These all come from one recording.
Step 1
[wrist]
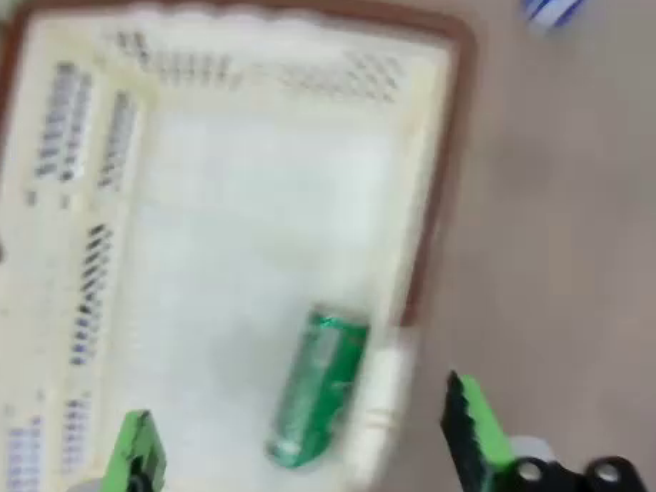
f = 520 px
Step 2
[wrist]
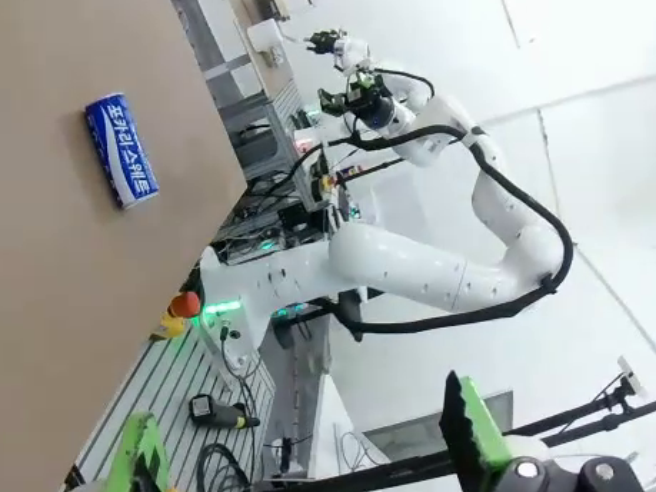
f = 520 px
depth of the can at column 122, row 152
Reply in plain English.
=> Its depth is about 575 mm.
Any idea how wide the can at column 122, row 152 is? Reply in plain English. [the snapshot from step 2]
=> It's about 53 mm across.
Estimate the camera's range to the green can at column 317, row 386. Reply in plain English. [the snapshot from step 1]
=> Estimated at 395 mm.
